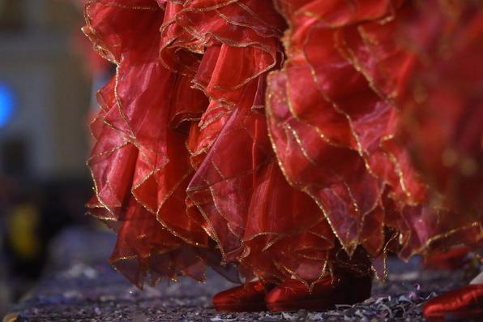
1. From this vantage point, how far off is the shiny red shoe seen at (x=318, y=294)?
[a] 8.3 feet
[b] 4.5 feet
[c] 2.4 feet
[a] 8.3 feet
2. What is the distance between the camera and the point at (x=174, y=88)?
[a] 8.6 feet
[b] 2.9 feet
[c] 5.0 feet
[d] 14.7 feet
[a] 8.6 feet
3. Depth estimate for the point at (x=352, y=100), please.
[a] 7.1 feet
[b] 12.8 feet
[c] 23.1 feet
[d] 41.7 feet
[a] 7.1 feet
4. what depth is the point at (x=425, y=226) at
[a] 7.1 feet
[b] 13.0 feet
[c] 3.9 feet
[a] 7.1 feet
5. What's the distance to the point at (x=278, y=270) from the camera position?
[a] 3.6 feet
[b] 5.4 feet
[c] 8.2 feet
[c] 8.2 feet
